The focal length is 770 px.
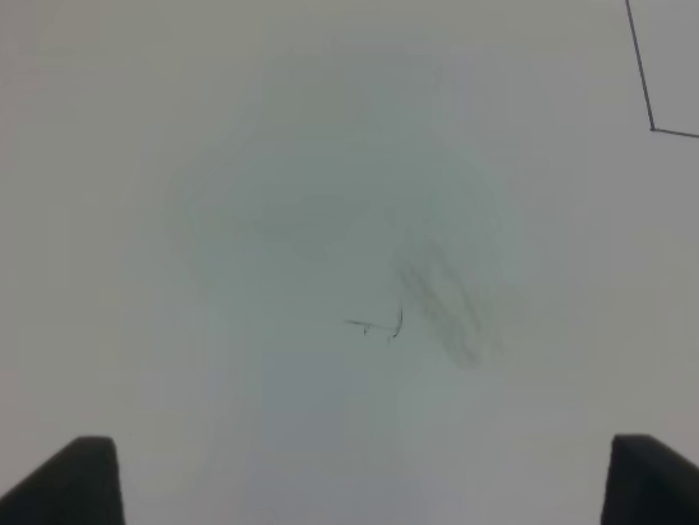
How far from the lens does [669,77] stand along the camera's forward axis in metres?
0.56

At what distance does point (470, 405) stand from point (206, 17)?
0.33m

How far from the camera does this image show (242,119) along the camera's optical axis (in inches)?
18.91

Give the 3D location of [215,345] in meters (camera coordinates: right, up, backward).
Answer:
(-0.065, -0.041, -0.378)

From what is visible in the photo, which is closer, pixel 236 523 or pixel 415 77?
pixel 236 523

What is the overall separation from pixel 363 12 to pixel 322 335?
283mm

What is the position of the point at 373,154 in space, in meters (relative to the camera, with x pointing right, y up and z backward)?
(0.015, 0.066, -0.476)

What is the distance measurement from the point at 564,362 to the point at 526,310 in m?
0.04

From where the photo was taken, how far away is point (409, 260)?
42.6cm

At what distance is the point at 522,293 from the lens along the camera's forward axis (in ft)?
1.38

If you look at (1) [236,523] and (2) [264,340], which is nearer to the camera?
(1) [236,523]

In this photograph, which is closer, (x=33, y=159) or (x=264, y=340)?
(x=264, y=340)

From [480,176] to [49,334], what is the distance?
26.1 centimetres

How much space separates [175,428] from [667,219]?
0.31 meters

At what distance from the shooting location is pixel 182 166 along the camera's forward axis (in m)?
0.45

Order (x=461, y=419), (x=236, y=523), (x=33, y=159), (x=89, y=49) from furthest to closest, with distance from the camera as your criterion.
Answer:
(x=89, y=49) > (x=33, y=159) > (x=461, y=419) > (x=236, y=523)

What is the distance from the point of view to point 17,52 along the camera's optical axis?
489mm

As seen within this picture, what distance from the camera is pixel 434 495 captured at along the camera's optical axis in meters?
0.34

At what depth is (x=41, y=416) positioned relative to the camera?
345mm

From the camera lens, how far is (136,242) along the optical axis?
412 mm

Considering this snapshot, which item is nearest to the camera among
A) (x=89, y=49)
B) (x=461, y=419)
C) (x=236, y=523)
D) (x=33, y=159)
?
(x=236, y=523)

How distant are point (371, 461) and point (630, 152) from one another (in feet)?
0.93

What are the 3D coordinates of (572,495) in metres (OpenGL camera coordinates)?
(0.100, -0.104, -0.351)
